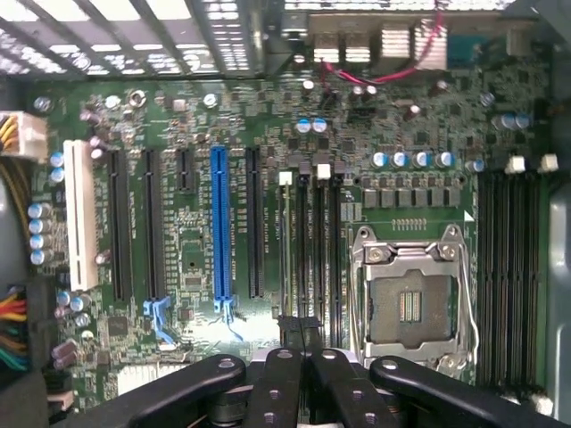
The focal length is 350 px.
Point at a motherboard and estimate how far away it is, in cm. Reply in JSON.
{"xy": [205, 211], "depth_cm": 21.6}
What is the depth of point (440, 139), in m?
0.219
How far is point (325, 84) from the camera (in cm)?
21.4
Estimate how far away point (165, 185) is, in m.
0.215
